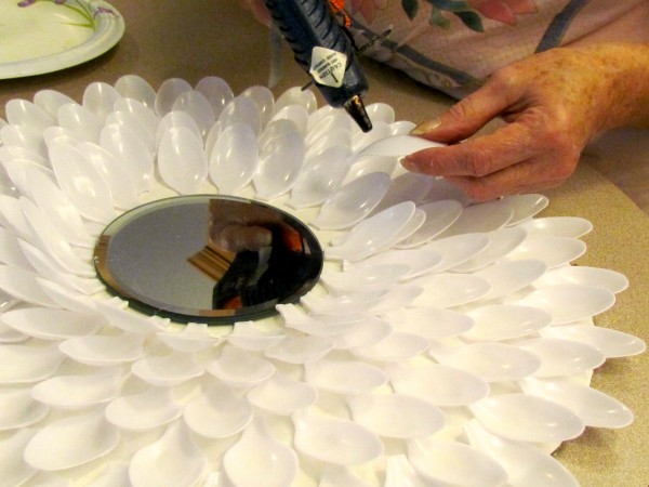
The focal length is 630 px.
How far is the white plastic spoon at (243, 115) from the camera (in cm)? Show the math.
Opposite edges: (218, 118), (261, 118)
Real span across the line of sight ≈ 4.2 cm
Apparent span = 261 − 218 = 43 px
Depth = focal length × real span / apparent span = 630 × 4.2 / 43 = 61.5 cm
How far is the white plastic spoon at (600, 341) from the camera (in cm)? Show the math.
Opposite edges: (545, 328), (644, 351)
Real span across the line of sight ≈ 7.0 cm
Apparent span = √((644 − 545)² + (351 − 328)²) = 102 px
Depth = focal length × real span / apparent span = 630 × 7.0 / 102 = 43.2 cm
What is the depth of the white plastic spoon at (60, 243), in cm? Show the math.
Opposite edges: (20, 197), (87, 277)
Real span across the line of sight ≈ 7.2 cm
Apparent span = √((87 − 20)² + (277 − 197)²) = 104 px
Depth = focal length × real span / apparent span = 630 × 7.2 / 104 = 43.6 cm
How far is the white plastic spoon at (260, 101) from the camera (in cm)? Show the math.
Opposite edges: (246, 88), (266, 123)
Real span across the line of sight ≈ 4.2 cm
Apparent span = √((266 − 246)² + (123 − 88)²) = 40 px
Depth = focal length × real span / apparent span = 630 × 4.2 / 40 = 66.2 cm
